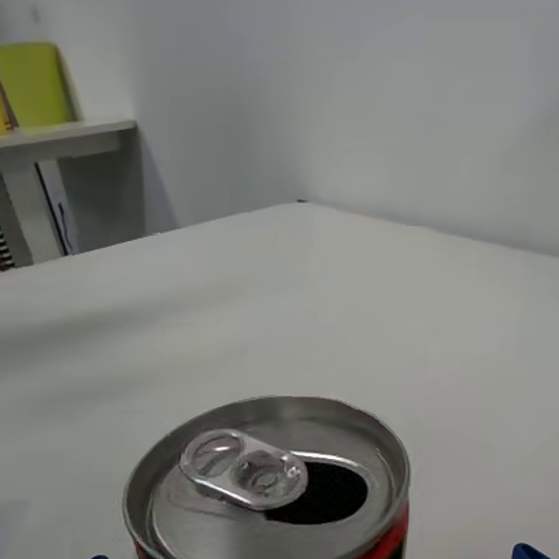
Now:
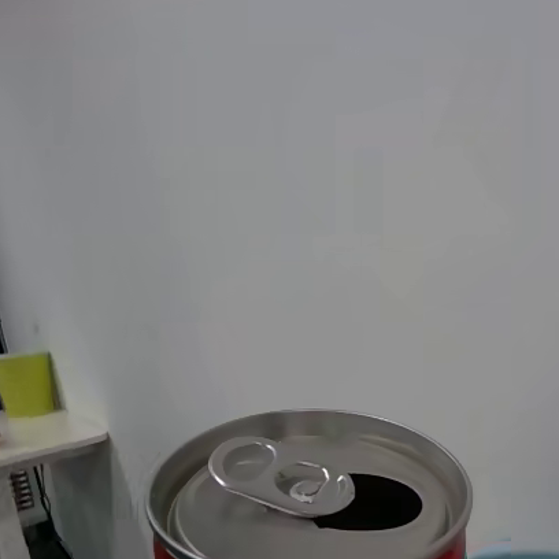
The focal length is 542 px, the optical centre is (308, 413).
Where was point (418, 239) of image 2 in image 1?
out of view
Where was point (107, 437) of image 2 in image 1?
[135, 126]
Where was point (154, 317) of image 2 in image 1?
out of view
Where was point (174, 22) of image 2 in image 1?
out of view
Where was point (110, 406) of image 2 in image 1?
[136, 76]
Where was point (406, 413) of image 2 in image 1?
out of view
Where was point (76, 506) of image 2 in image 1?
[103, 241]
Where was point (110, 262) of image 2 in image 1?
out of view
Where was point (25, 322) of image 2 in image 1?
[20, 10]
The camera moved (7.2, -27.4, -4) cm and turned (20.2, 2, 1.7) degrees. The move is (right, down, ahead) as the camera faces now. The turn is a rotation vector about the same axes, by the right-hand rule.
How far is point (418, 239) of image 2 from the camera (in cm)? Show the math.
Match in image 1: out of view, so can't triangulate
Depth by eye ~ 46.4 cm
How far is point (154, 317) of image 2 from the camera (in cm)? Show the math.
Match in image 1: out of view, so can't triangulate
Depth by eye ~ 103.3 cm
